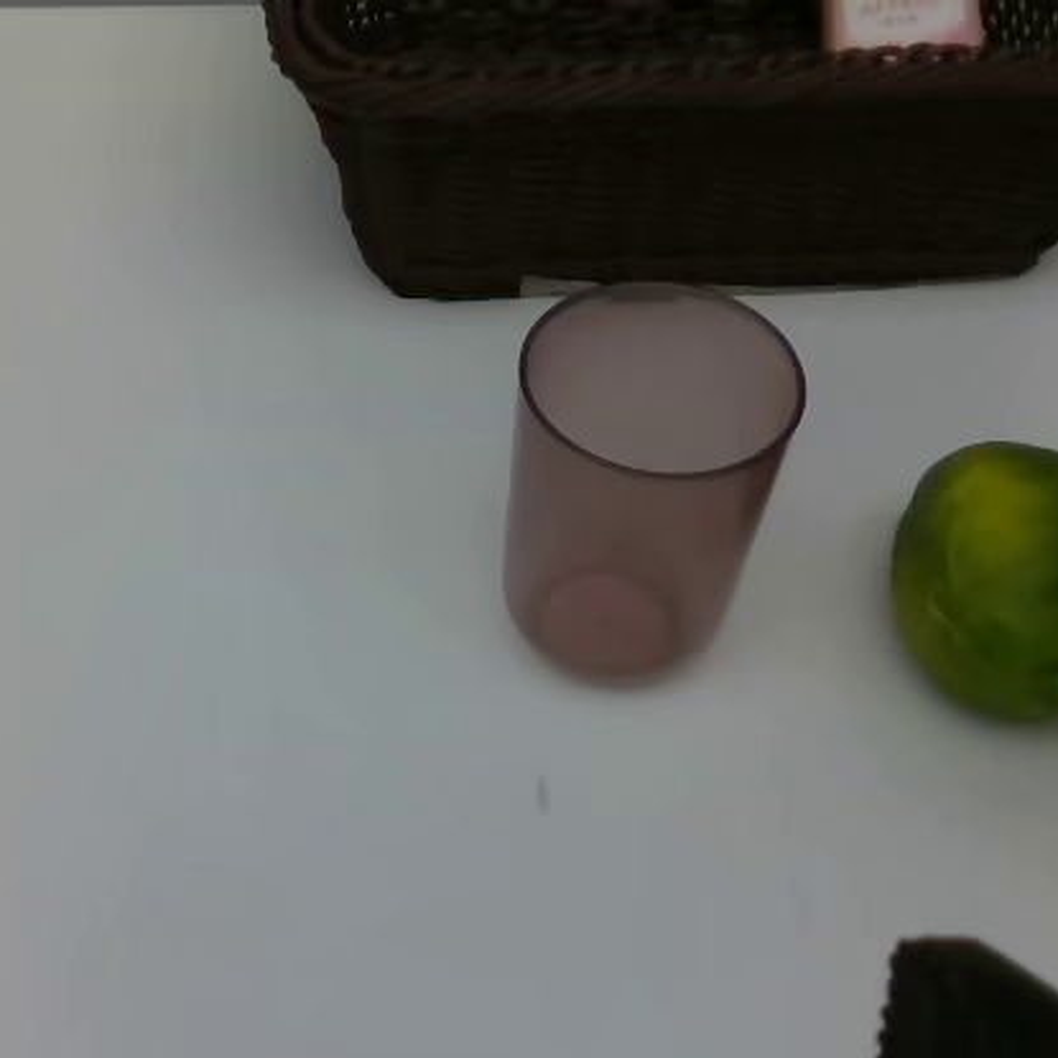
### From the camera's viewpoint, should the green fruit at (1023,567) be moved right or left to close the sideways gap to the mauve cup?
Left.

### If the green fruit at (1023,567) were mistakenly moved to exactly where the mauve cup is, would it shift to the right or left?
Left.

